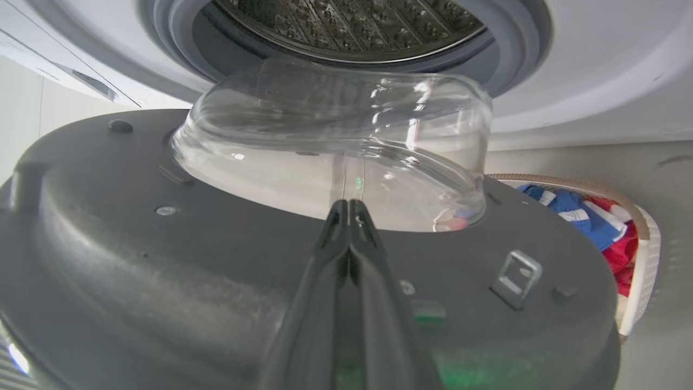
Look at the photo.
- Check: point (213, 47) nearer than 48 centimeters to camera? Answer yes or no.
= Yes.
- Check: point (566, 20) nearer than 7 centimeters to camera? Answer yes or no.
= No.
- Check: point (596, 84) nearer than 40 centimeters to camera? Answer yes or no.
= Yes.
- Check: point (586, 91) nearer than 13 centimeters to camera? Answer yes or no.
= No.
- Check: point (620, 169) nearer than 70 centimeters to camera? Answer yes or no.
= Yes.
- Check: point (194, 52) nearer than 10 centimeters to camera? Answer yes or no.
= No.
